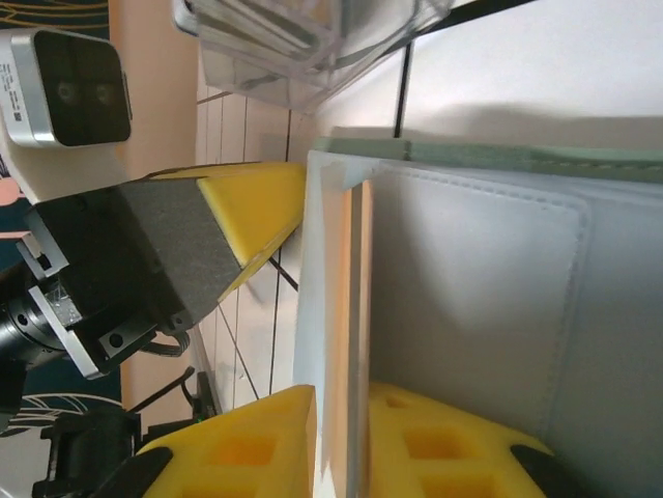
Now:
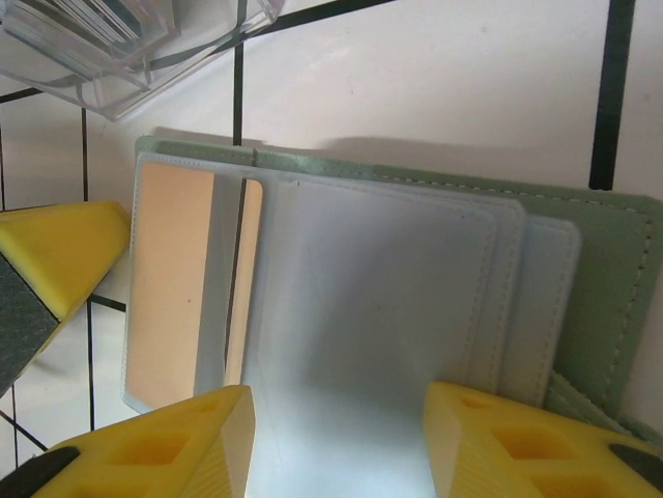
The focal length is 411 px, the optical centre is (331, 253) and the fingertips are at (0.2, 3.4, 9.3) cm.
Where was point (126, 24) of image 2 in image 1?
[296, 37]
